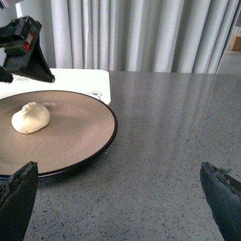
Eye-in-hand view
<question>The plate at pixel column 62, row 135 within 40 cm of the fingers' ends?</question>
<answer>yes</answer>
